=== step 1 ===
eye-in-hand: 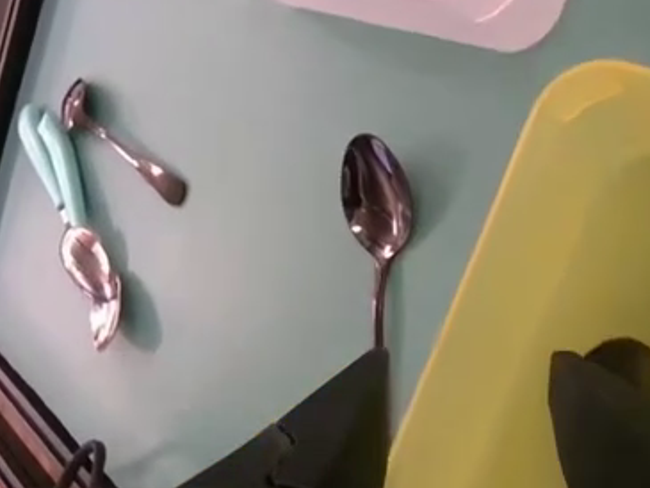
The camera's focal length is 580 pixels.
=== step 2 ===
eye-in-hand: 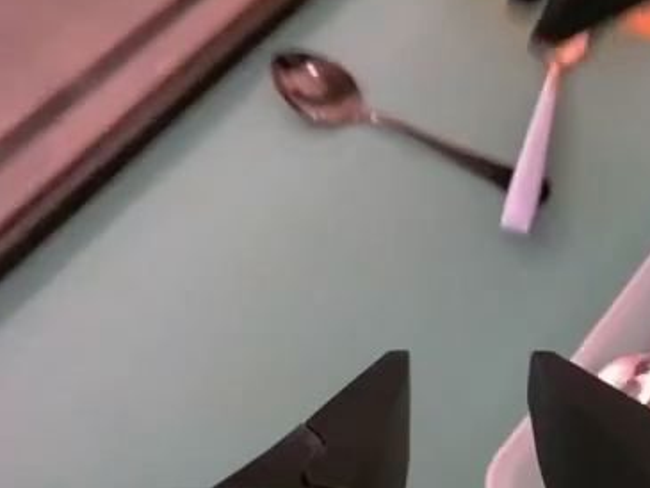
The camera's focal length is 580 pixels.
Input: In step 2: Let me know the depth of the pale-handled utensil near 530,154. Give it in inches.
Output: 11.7 inches
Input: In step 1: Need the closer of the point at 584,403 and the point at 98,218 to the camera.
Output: The point at 584,403
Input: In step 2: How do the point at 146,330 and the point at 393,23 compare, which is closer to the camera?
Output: The point at 146,330
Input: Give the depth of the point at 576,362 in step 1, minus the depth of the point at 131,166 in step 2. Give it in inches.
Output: -10.7 inches
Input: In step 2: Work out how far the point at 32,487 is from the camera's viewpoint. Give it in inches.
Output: 11.5 inches
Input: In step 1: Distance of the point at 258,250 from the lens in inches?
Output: 12.8 inches
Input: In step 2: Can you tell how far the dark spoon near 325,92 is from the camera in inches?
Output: 13.2 inches
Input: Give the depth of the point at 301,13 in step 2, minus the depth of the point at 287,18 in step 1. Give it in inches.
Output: 2.2 inches
